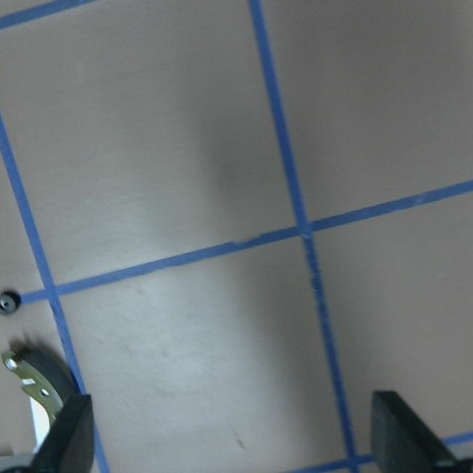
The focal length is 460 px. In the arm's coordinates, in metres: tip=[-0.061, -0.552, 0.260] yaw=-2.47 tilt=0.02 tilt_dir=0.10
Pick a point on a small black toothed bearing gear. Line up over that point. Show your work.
Small black toothed bearing gear: pixel (8, 301)
Going straight down, the gripper lands at: (215, 272)
Offset right in the image ≈ -0.192 m
Offset up in the image ≈ -0.021 m
Image right, in the arm's axes = (cos(yaw), sin(yaw)) = (cos(-2.47), sin(-2.47)) = (-0.783, -0.622)
Image up, in the arm's axes = (-sin(yaw), cos(yaw)) = (0.622, -0.783)
Move = offset right × image right + offset up × image up = -0.192 × (-0.783, -0.622) + (-0.021) × (0.622, -0.783) = (0.137, 0.136) m
Target = tip + move = (-0.061, -0.552) + (0.137, 0.136) = (0.076, -0.416) m
Length of the move = √(0.137² + 0.136²) = 0.193 m
Lined up before the move (within 0.02 m)? 0.193 ≥ 0.02, so no
